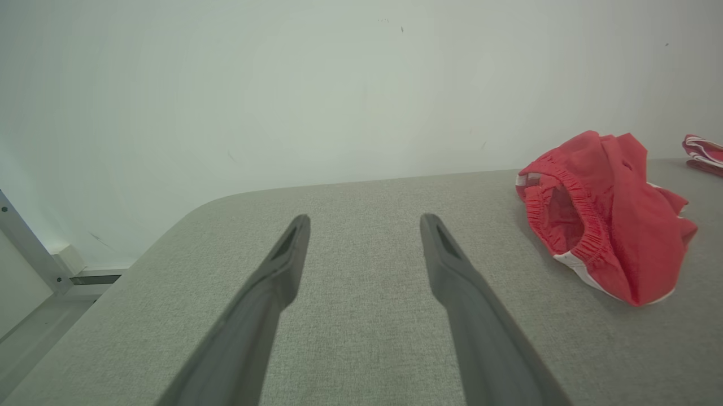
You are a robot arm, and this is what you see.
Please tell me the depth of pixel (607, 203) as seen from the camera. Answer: ~25.9 centimetres
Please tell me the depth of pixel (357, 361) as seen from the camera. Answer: ~20.4 centimetres
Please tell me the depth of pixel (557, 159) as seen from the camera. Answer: ~32.8 centimetres
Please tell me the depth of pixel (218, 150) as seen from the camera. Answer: ~63.9 centimetres
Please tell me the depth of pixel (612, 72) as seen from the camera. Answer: ~56.4 centimetres
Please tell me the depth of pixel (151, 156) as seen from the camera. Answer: ~64.4 centimetres
